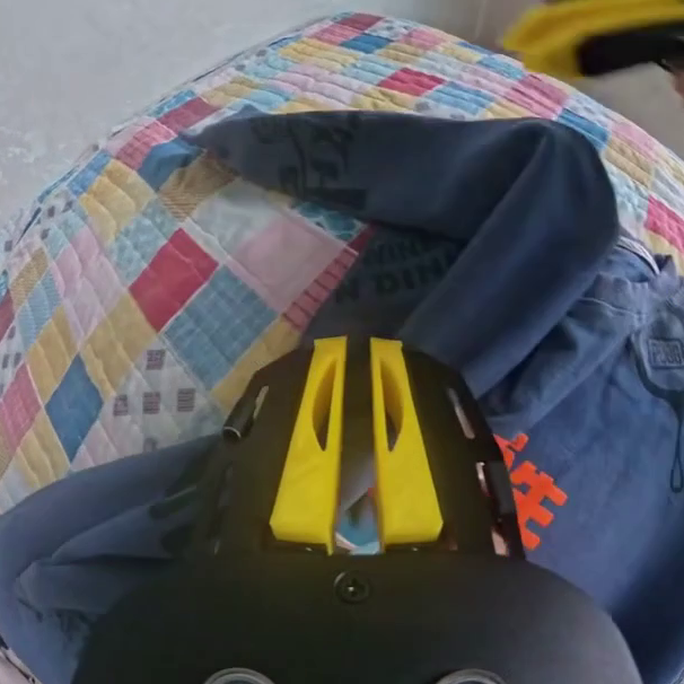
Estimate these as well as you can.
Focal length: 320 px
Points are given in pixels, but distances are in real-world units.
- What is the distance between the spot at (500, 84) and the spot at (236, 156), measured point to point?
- 31.4 centimetres
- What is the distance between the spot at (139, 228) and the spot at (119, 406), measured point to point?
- 15.6 centimetres
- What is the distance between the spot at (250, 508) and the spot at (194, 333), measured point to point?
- 16.3 centimetres
